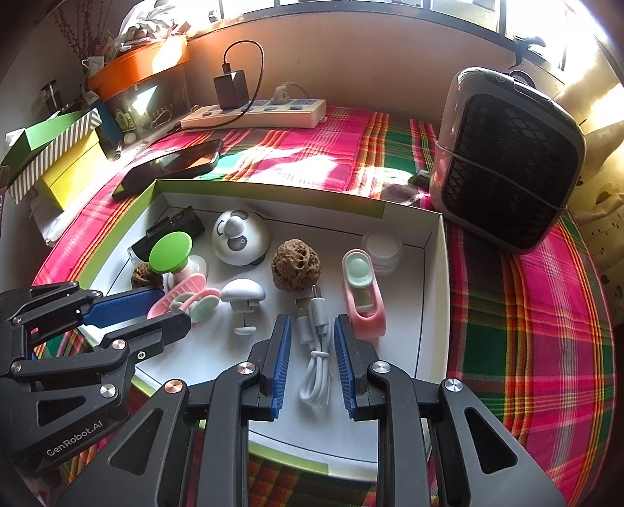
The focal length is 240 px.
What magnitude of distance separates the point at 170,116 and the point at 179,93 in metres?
0.065

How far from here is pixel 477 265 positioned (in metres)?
0.153

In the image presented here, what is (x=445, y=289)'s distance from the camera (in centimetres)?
10.5

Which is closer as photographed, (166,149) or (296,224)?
(296,224)

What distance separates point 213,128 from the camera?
13.17 inches

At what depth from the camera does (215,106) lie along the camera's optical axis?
13.94 inches

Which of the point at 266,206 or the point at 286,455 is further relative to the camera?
the point at 266,206

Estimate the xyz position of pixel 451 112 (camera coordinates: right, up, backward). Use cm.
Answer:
(9.8, 10.4, -12.2)

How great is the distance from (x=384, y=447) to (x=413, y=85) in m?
0.468

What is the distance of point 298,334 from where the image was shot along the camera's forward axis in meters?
0.132

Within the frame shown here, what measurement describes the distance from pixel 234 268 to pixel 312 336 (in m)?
0.074

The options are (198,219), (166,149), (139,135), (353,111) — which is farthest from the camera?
(139,135)

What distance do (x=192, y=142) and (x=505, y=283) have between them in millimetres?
434

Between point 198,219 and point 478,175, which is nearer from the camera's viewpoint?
point 478,175

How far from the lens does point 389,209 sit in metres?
0.144

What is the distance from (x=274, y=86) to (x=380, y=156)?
0.324 meters

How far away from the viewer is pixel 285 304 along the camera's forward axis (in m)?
0.143

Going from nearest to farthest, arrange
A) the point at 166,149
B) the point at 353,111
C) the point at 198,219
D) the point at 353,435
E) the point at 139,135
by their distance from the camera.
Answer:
the point at 353,435, the point at 198,219, the point at 166,149, the point at 353,111, the point at 139,135

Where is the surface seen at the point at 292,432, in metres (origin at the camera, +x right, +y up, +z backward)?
(-0.009, -0.086, -0.099)

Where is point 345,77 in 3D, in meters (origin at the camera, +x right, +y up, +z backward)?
(0.064, 0.338, -0.343)

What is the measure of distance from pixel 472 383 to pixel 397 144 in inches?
10.87

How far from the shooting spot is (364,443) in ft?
0.304

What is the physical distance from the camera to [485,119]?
10.2cm
